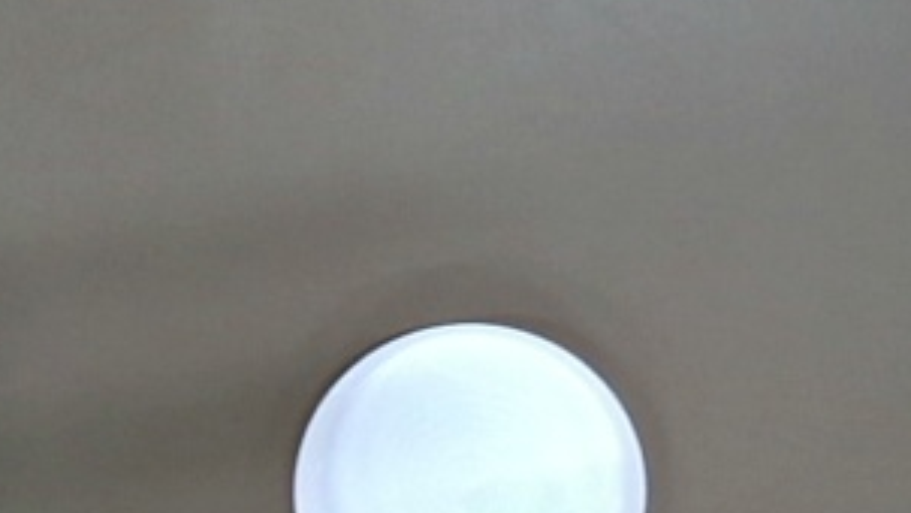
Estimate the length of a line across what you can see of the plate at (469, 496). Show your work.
True size ≈ 18.6 cm
Opposite edges: (294, 491), (644, 491)
Apparent size = 644 − 294 = 350 px
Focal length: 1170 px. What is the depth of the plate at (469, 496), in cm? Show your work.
Distance from the camera = focal length × true size / apparent size = 1170 × 18.6 / 350 = 62.2 cm
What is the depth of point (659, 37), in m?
0.606
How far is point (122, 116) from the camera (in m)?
0.611
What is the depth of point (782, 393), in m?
0.627
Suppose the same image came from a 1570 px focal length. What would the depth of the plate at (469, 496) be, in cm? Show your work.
Distance from the camera = focal length × true size / apparent size = 1570 × 18.6 / 350 = 83.4 cm
